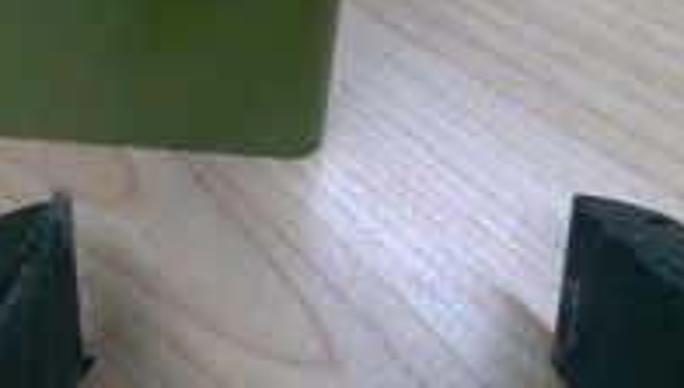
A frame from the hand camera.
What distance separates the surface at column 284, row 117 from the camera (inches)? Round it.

4 in

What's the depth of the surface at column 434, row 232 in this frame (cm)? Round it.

12 cm

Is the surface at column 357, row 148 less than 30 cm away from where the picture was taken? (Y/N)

Y

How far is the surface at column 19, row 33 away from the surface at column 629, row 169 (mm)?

96 mm

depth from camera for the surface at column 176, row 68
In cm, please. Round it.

10 cm

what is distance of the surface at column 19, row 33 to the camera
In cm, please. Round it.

10 cm

